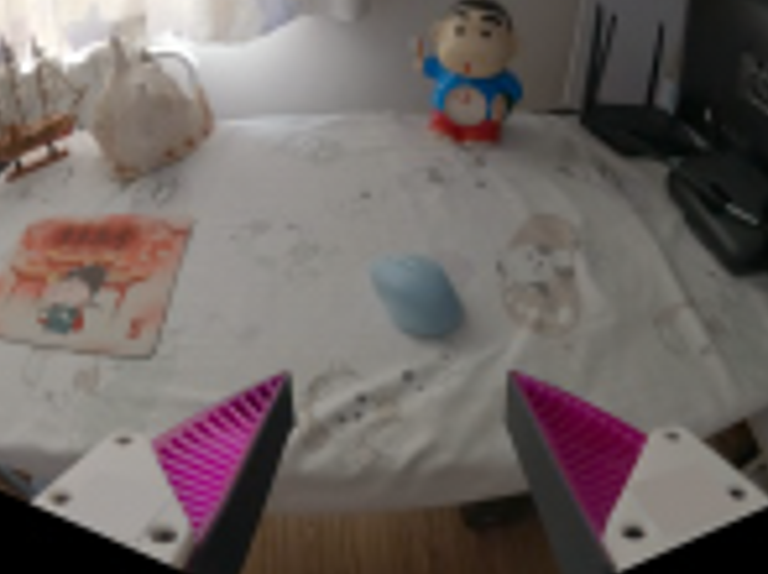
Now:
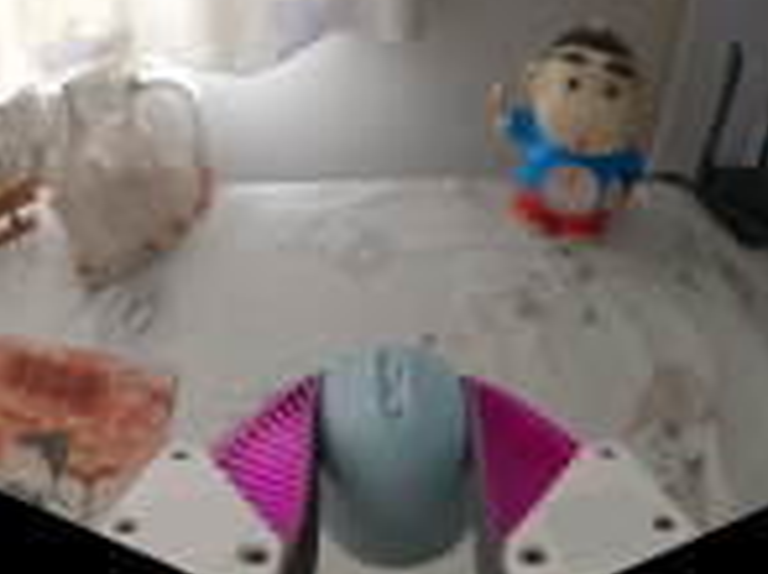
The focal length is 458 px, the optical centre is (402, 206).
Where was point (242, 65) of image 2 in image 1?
[236, 35]
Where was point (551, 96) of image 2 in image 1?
[447, 40]
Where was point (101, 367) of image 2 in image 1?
[135, 222]
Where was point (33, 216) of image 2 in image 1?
[67, 148]
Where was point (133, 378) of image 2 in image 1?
[159, 225]
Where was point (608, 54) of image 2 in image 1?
[484, 11]
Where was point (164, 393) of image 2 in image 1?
[183, 230]
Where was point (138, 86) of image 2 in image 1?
[148, 56]
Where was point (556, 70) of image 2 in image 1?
[450, 23]
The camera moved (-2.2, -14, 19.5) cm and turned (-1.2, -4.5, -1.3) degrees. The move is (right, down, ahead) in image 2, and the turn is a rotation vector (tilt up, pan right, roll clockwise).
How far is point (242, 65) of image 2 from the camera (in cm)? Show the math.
Same point in image 1: (236, 35)
Lens distortion: too large to triangulate
Depth by eye ≈ 54.8 cm
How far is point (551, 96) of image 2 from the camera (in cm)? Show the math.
Same point in image 1: (447, 40)
Lens distortion: too large to triangulate
Depth by eye ≈ 39.2 cm
